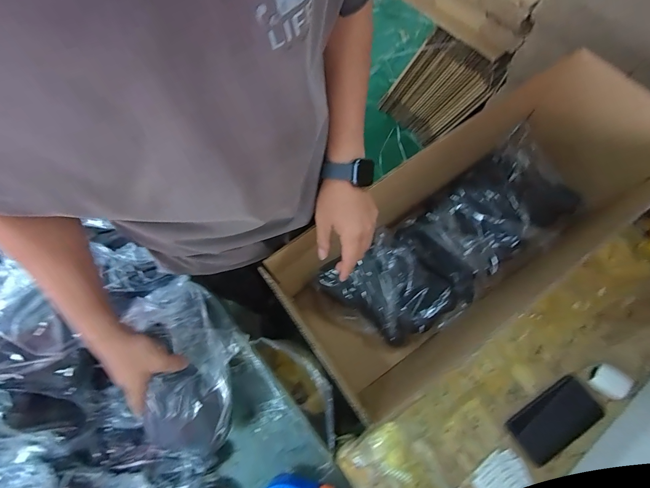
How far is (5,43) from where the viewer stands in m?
0.14

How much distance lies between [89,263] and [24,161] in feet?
0.94

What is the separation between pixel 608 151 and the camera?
0.74 metres

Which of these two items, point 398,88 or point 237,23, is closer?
point 237,23

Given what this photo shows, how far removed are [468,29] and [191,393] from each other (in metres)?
1.28

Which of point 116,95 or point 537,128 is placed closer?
point 116,95

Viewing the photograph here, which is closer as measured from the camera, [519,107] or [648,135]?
[648,135]

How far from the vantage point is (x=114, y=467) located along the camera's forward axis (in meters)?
0.56

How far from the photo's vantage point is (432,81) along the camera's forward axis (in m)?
1.31

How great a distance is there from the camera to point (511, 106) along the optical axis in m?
1.02

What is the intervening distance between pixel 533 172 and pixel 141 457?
1123 mm

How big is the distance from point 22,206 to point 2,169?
0.05 meters

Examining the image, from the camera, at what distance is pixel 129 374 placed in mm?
436

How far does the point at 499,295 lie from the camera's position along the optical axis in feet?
2.14

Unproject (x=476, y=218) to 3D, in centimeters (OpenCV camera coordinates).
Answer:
(37.4, -6.4, 74.9)

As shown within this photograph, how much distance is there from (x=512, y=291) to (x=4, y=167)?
751 mm

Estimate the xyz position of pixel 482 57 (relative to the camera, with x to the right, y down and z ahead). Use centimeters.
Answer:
(55.6, -65.5, 107.0)

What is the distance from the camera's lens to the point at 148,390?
0.48 metres

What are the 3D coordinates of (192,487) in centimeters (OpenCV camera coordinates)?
(-24.8, 45.5, 56.8)

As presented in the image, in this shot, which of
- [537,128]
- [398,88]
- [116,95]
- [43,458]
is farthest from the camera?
[398,88]

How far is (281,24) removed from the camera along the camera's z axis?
8.05 inches

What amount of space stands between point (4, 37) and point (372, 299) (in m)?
0.69

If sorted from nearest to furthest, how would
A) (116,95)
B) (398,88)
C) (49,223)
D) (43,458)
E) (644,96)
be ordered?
(116,95) → (49,223) → (43,458) → (644,96) → (398,88)
